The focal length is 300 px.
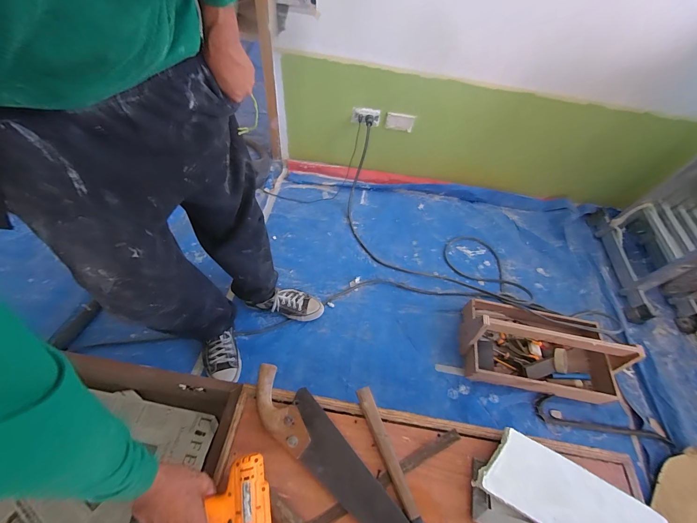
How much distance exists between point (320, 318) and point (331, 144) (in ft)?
2.658

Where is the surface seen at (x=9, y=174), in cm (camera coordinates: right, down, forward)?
(-43.6, -11.2, 38.8)

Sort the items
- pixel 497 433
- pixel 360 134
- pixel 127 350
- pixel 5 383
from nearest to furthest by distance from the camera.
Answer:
pixel 5 383 < pixel 497 433 < pixel 127 350 < pixel 360 134

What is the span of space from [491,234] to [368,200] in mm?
588

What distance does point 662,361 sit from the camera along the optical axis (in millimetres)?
1087

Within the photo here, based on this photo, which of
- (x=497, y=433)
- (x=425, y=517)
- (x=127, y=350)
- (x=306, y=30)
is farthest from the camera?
(x=306, y=30)

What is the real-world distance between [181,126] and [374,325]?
32.26 inches

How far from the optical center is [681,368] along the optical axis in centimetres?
105.7

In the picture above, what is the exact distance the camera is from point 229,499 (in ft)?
1.582

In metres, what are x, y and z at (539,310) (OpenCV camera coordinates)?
(0.701, 0.181, 1.105)

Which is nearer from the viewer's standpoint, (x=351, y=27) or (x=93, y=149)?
(x=93, y=149)

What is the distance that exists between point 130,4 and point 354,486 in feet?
2.405

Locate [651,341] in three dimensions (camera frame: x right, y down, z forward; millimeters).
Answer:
(1136, 301, 1132)

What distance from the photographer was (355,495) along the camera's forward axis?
0.535 meters

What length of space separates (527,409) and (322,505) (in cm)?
76.0

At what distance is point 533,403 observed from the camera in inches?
38.91

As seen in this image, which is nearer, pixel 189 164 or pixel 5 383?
pixel 5 383

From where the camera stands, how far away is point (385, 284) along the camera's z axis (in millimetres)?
1187

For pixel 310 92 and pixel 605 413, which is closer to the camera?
pixel 605 413

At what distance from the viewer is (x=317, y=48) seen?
3.614ft

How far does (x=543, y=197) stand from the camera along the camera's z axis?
146.2 centimetres

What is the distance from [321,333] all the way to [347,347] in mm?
105

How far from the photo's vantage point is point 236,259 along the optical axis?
84.0cm
